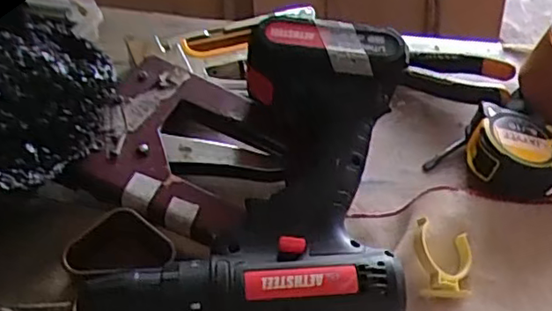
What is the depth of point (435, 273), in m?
0.390
